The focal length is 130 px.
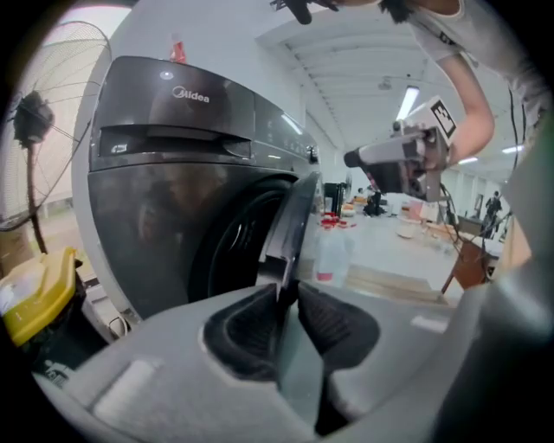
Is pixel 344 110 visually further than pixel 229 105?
Yes

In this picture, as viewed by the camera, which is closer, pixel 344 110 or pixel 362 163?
pixel 362 163

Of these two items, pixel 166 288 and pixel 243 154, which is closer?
pixel 166 288

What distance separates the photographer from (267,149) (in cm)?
20.6

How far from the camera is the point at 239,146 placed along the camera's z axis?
16.4cm

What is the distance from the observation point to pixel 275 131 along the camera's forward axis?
0.213 metres

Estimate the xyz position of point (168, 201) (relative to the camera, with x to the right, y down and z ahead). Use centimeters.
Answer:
(-11.8, -2.0, 11.3)

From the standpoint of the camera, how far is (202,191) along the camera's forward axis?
14.1cm

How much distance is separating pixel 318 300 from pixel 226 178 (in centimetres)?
16.8

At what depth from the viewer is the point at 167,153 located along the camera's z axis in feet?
0.330

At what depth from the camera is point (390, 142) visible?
0.111 metres

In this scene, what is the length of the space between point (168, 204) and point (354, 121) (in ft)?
11.227

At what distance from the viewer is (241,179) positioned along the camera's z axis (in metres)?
0.178

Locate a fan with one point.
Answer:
(35, 112)

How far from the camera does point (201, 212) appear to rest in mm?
144

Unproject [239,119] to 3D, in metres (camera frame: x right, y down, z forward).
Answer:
(-0.057, -0.141, 0.153)

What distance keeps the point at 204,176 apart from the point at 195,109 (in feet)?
0.266

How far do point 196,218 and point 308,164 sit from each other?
0.308 m
